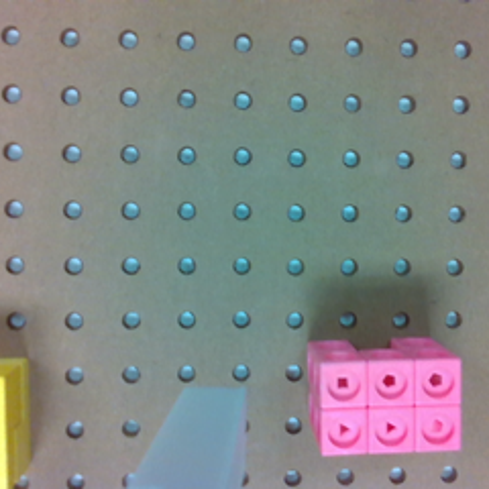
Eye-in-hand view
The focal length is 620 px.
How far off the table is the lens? 290 millimetres
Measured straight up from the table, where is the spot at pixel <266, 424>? 0 millimetres
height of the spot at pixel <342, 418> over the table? 39 millimetres
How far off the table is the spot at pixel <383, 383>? 35 millimetres
